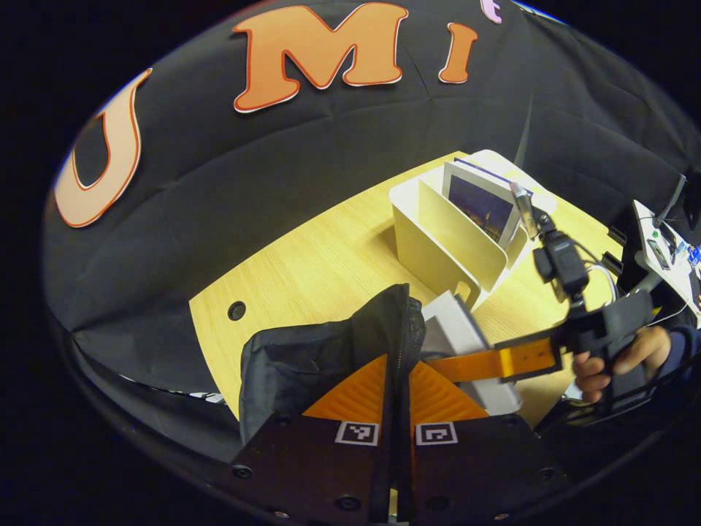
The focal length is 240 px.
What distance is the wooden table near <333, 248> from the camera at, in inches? The depth is 23.4 in.
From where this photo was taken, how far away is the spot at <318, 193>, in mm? 613 mm or so.
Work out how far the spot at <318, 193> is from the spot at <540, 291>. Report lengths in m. Roughly 0.635 m in a straight line.
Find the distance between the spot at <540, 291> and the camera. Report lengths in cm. Maybe 40.0 cm.
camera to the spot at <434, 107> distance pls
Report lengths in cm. Looks like 52.7 cm.
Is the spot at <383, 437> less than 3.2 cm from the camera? No
